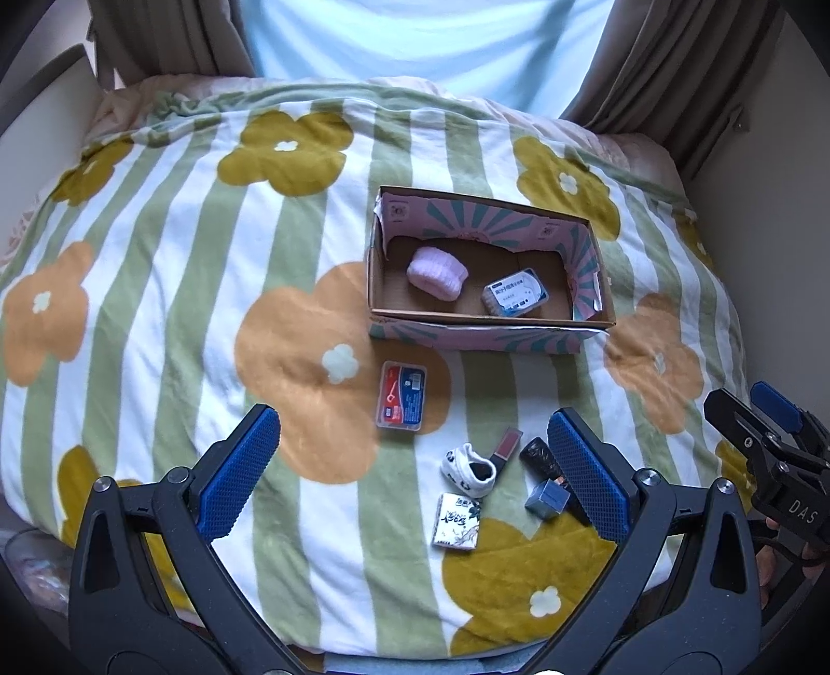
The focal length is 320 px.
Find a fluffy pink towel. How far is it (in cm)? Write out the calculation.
Pixel: (433, 270)
Edges: (411, 260), (462, 285)
Span in pixels = sqrt((462 - 411)^2 + (285 - 260)^2) = 57 px
Real span: about 7.6 cm
Depth = focal length * real span / span in pixels = 320 * 7.6 / 57 = 42.7 cm
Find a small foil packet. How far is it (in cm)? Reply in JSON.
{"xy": [456, 518], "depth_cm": 30.0}
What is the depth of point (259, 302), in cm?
39.2
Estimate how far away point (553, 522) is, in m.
0.321
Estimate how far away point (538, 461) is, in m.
0.357
